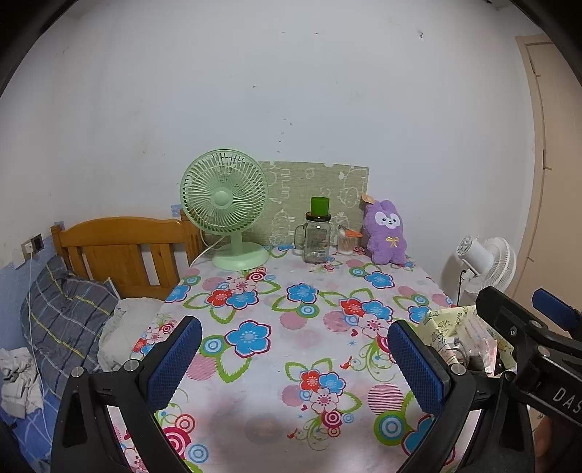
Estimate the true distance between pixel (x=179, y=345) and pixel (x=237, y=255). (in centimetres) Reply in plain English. The distance is about 56.9 centimetres.
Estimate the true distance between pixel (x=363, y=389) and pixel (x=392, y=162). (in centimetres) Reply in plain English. The distance is about 69.2 centimetres.
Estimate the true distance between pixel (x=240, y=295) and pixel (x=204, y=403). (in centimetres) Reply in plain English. The distance is about 27.9 centimetres.
